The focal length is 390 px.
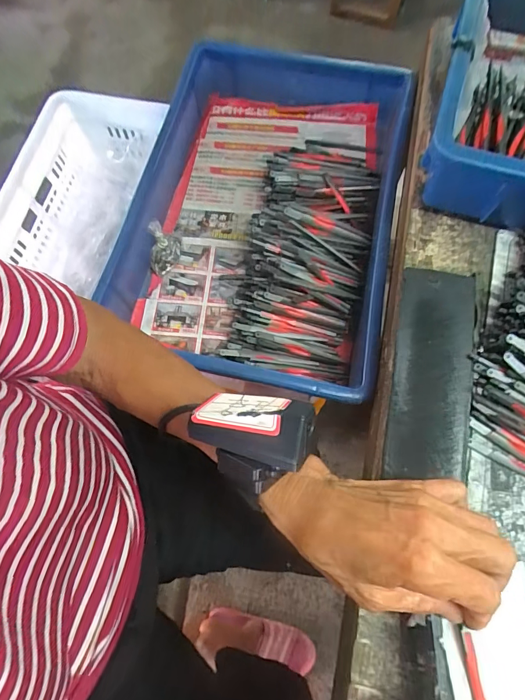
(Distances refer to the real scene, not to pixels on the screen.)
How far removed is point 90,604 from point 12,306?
0.724ft

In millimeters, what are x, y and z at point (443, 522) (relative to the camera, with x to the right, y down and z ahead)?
(94, 89, 203)

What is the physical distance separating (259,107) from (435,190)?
293 millimetres

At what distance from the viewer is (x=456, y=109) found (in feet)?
1.01

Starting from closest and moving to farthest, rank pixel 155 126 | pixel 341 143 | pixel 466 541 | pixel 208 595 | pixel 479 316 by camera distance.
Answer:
pixel 466 541 → pixel 479 316 → pixel 341 143 → pixel 155 126 → pixel 208 595

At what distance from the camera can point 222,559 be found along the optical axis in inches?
16.80

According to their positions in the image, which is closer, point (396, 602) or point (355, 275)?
point (396, 602)

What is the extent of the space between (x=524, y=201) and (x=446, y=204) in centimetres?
5.8

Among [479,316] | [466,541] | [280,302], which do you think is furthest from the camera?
[280,302]

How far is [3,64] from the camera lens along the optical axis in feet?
3.79

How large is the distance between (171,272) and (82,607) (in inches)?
13.15

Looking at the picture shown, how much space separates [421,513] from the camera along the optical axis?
204mm

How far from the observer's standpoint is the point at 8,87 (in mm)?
1148

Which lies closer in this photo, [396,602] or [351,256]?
[396,602]

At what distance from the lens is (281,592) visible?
82.3 centimetres

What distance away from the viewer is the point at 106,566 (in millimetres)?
303

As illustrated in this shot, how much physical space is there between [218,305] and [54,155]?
371mm

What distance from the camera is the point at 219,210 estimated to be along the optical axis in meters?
0.49

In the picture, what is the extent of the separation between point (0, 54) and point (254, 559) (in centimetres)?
152.4

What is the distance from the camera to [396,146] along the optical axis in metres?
0.45

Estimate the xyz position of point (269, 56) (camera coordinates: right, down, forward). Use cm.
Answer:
(0.8, -34.0, 45.5)

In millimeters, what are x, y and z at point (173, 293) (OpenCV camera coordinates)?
(-105, -67, 466)

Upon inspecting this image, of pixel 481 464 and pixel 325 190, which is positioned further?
pixel 325 190
